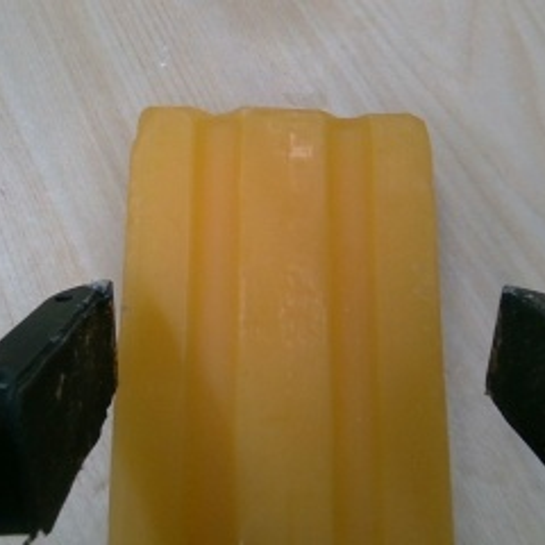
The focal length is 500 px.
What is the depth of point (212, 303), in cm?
11.1
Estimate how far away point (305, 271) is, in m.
0.112
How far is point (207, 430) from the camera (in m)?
0.106
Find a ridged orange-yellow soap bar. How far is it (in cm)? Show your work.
Location: (282, 437)
Endpoints: (121, 327), (439, 327)
Apparent span = 439 - 121 = 318 px
Physical span ≈ 7.1 cm
Depth = focal length * physical span / apparent span = 500 * 7.1 / 318 = 11.2 cm
